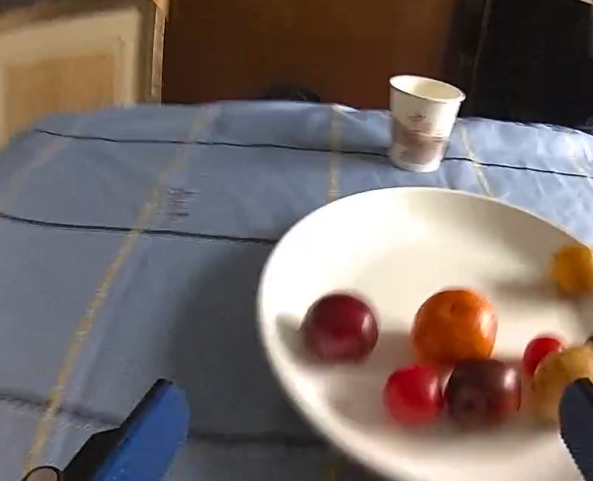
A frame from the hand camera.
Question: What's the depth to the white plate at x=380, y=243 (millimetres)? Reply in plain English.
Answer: The distance from the camera to the white plate at x=380, y=243 comes out to 325 mm.

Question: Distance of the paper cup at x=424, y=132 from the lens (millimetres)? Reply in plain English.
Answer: The camera is separated from the paper cup at x=424, y=132 by 420 mm.

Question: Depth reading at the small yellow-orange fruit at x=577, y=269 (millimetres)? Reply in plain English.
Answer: The small yellow-orange fruit at x=577, y=269 has a depth from the camera of 283 mm.

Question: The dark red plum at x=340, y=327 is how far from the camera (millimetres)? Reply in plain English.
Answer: Seen from the camera, the dark red plum at x=340, y=327 lies at a depth of 235 mm.

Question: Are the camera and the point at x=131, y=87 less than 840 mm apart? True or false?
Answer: False.

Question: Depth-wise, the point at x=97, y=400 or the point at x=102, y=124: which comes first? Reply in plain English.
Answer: Of the point at x=102, y=124 and the point at x=97, y=400, the one nearer the lens is the point at x=97, y=400.

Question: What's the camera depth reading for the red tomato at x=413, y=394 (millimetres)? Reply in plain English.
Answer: Measured from the camera, the red tomato at x=413, y=394 is 203 mm away.

